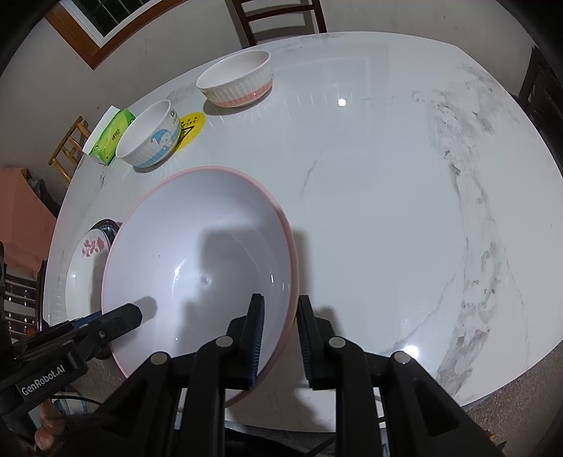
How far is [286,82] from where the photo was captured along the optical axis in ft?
0.895

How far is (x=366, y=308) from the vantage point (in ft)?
0.507

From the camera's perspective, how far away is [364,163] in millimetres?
193

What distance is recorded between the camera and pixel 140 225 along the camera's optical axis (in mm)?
147

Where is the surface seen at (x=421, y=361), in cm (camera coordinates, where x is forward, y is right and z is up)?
(12.7, 11.5, -9.5)

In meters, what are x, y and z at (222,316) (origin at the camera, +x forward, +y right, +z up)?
(0.168, -0.046, -0.061)

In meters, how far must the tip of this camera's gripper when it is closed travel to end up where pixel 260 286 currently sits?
0.036

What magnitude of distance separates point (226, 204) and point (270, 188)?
0.071m

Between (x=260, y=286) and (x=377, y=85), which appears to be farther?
(x=377, y=85)

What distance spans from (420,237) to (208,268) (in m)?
0.186

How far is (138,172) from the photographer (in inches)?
11.88

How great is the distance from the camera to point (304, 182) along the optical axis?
0.668 feet

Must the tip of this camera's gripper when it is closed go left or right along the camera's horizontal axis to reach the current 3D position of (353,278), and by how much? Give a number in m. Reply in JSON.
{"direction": "right", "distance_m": 0.060}

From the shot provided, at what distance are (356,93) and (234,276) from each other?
0.277 meters

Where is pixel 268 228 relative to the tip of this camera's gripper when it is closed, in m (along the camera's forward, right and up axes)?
(0.012, -0.007, 0.046)

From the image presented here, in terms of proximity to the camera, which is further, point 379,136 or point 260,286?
point 379,136

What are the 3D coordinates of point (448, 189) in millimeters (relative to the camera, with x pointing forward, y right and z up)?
(160, 169, 53)

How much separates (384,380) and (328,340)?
2.8cm

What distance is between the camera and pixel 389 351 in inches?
5.44

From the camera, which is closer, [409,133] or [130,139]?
[409,133]

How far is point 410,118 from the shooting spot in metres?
0.195

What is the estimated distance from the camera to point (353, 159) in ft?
0.648

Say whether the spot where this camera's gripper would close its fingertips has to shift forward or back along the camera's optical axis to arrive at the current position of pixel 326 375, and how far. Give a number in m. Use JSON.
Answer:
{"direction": "back", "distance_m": 0.065}

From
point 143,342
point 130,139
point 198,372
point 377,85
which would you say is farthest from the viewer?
point 130,139

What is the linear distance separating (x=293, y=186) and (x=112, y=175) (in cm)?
39.7

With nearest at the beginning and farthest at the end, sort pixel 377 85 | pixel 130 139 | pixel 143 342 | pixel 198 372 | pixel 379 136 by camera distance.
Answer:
pixel 198 372
pixel 143 342
pixel 379 136
pixel 377 85
pixel 130 139

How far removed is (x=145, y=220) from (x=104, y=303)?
75 mm
